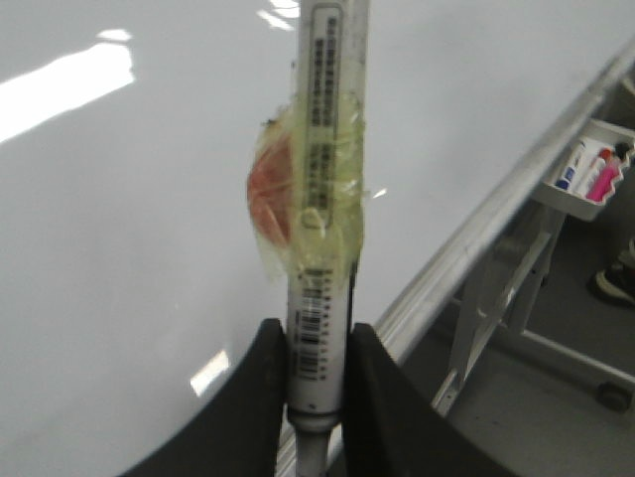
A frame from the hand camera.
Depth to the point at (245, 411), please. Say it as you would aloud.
eight centimetres
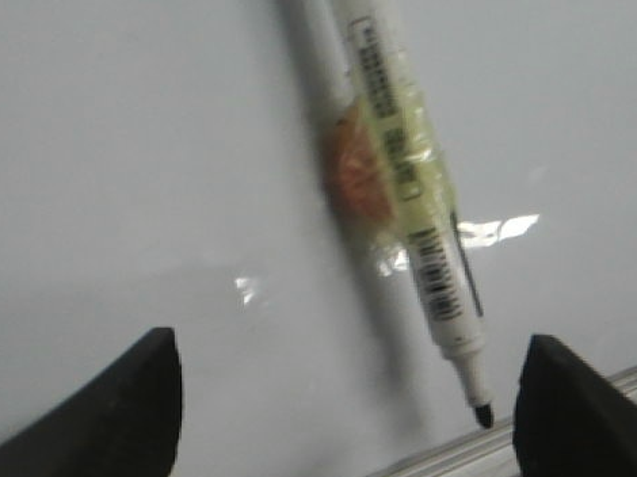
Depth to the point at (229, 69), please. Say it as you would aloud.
sixteen centimetres
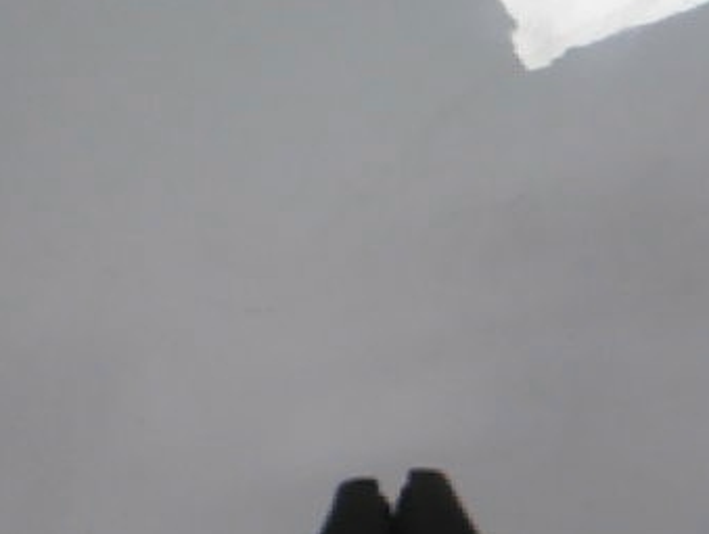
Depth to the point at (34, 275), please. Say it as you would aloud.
thirty centimetres
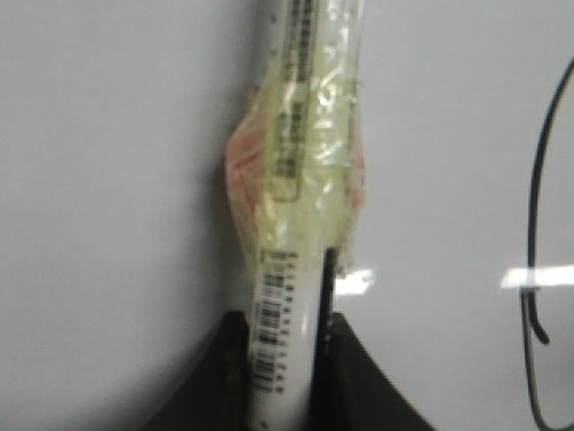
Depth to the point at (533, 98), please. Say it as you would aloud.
thirteen centimetres
